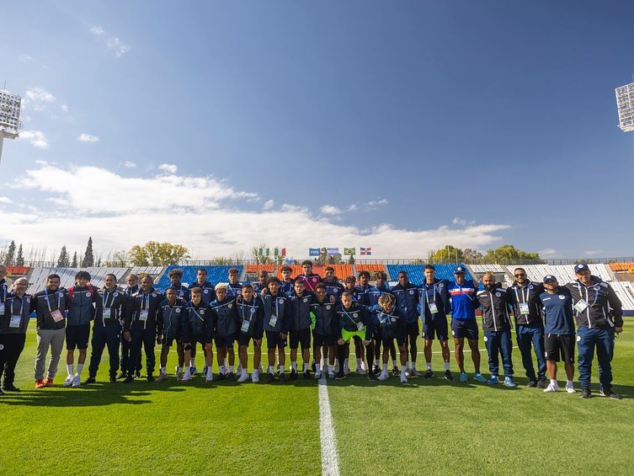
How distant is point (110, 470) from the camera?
10.8ft

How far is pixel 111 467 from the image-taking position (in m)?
3.36

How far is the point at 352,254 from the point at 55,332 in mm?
53228

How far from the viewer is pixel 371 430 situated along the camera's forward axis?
4.38 m

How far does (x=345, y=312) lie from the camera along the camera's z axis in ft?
23.8

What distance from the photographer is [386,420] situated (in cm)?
468

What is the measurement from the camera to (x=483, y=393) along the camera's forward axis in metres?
6.11

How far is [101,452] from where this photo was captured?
3.65 metres

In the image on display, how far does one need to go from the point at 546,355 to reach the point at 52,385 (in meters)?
9.65

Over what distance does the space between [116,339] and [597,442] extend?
813cm

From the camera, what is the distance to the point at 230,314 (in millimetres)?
7160

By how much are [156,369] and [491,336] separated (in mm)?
7666

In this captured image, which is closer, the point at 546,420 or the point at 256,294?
the point at 546,420

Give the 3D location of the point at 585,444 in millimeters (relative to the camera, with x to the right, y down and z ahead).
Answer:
(3100, 2393, 4069)

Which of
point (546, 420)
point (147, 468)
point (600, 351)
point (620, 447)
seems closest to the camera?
point (147, 468)

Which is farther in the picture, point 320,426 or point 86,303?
point 86,303

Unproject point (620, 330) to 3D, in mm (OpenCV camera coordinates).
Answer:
(5298, 1626, 6170)

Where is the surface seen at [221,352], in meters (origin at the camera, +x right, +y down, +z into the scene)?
(-2.06, 2.48, 7.25)

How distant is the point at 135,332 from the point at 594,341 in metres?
8.87

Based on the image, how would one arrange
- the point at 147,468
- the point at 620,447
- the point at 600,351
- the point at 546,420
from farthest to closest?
1. the point at 600,351
2. the point at 546,420
3. the point at 620,447
4. the point at 147,468

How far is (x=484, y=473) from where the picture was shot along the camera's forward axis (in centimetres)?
341

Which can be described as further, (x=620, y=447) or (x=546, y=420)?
(x=546, y=420)

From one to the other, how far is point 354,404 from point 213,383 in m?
3.00
